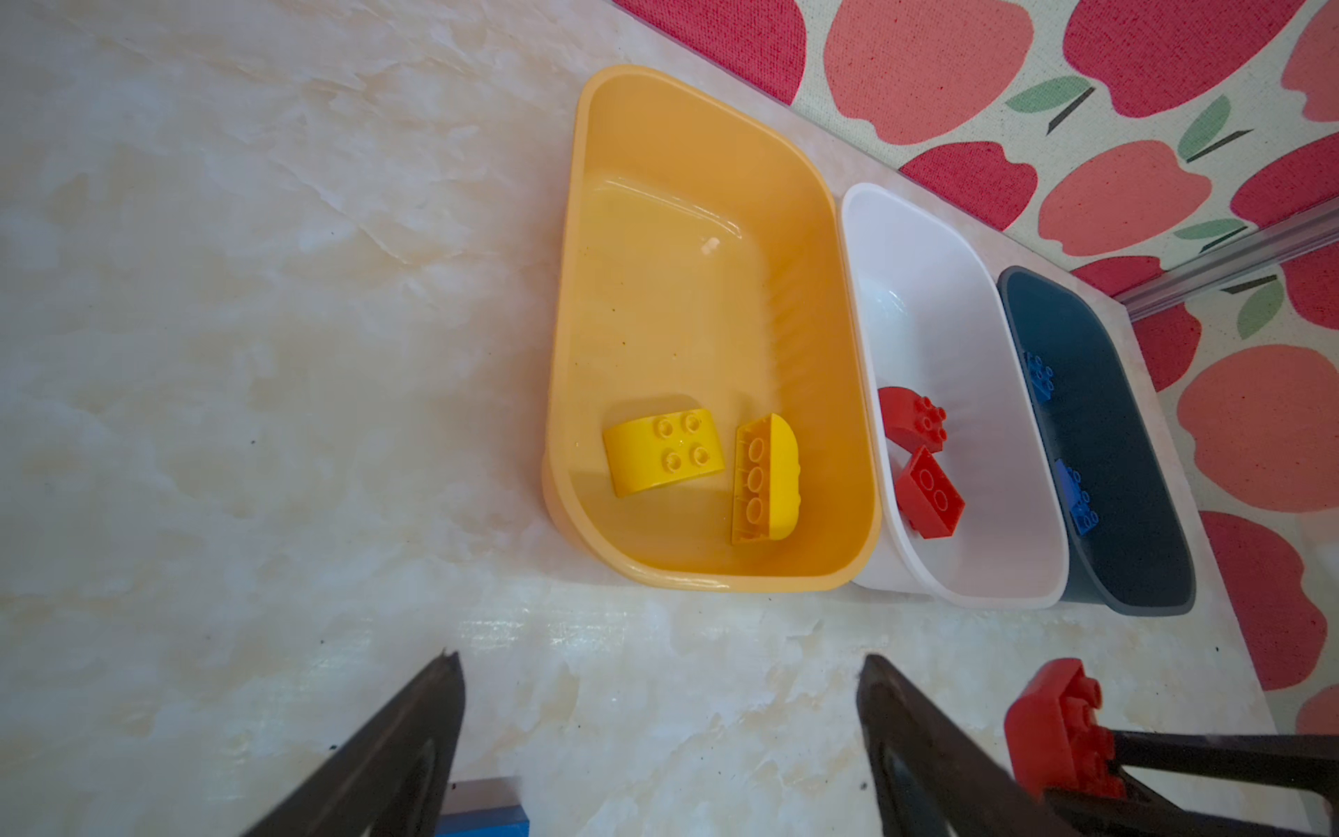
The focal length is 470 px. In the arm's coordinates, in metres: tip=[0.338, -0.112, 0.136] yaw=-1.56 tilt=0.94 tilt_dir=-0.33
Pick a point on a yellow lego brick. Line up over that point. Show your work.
Yellow lego brick: at (657, 448)
Spot straight below the gripper: (530, 648)
Error right in the image ≈ 0.049 m
Error up in the image ≈ 0.082 m
Image right, in the arm's axes = (cos(yaw), sin(yaw)) = (cos(-1.56), sin(-1.56)) = (0.011, -1.000)
Image up, in the arm's axes = (-sin(yaw), cos(yaw)) = (1.000, 0.011)
Move = error right · image right + error up · image up = 0.049 · (0.011, -1.000) + 0.082 · (1.000, 0.011) = (0.083, -0.048) m
Target = tip + move = (0.338, -0.112) + (0.083, -0.048) = (0.421, -0.160) m
Length of the move = √(0.083² + (-0.048)²) = 0.096 m
Lined up before the move (within 0.02 m)? 0.096 ≥ 0.02, so no
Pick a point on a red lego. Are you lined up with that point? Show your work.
Red lego: at (932, 503)
Spot straight below the gripper: (530, 648)
Error right in the image ≈ 0.246 m
Error up in the image ≈ 0.073 m
Image right, in the arm's axes = (cos(yaw), sin(yaw)) = (cos(-1.56), sin(-1.56)) = (0.011, -1.000)
Image up, in the arm's axes = (-sin(yaw), cos(yaw)) = (1.000, 0.011)
Move = error right · image right + error up · image up = 0.246 · (0.011, -1.000) + 0.073 · (1.000, 0.011) = (0.076, -0.245) m
Target = tip + move = (0.338, -0.112) + (0.076, -0.245) = (0.414, -0.357) m
Length of the move = √(0.076² + (-0.245)²) = 0.257 m
Lined up (within 0.02 m)? 0.257 ≥ 0.02, so no
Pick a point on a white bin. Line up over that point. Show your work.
White bin: at (936, 338)
Spot straight below the gripper: (530, 648)
Error right in the image ≈ 0.298 m
Error up in the image ≈ 0.204 m
Image right, in the arm's axes = (cos(yaw), sin(yaw)) = (cos(-1.56), sin(-1.56)) = (0.011, -1.000)
Image up, in the arm's axes = (-sin(yaw), cos(yaw)) = (1.000, 0.011)
Move = error right · image right + error up · image up = 0.298 · (0.011, -1.000) + 0.204 · (1.000, 0.011) = (0.207, -0.296) m
Target = tip + move = (0.338, -0.112) + (0.207, -0.296) = (0.545, -0.408) m
Length of the move = √(0.207² + (-0.296)²) = 0.361 m
Lined up before the move (within 0.02 m)? 0.361 ≥ 0.02, so no
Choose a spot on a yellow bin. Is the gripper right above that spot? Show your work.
Yellow bin: at (704, 298)
Spot straight below the gripper: (530, 648)
Error right in the image ≈ 0.089 m
Error up in the image ≈ 0.187 m
Image right, in the arm's axes = (cos(yaw), sin(yaw)) = (cos(-1.56), sin(-1.56)) = (0.011, -1.000)
Image up, in the arm's axes = (-sin(yaw), cos(yaw)) = (1.000, 0.011)
Move = error right · image right + error up · image up = 0.089 · (0.011, -1.000) + 0.187 · (1.000, 0.011) = (0.188, -0.087) m
Target = tip + move = (0.338, -0.112) + (0.188, -0.087) = (0.526, -0.199) m
Length of the move = √(0.188² + (-0.087)²) = 0.207 m
Lined up (within 0.02 m)? 0.207 ≥ 0.02, so no
